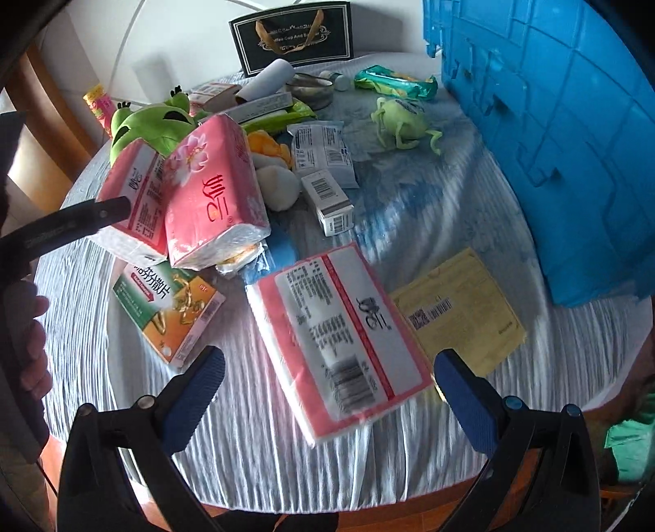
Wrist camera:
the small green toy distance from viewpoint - 10 inches
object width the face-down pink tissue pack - 3 inches
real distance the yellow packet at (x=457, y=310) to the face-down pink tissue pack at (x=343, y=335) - 4 inches
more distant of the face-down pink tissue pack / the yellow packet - the yellow packet
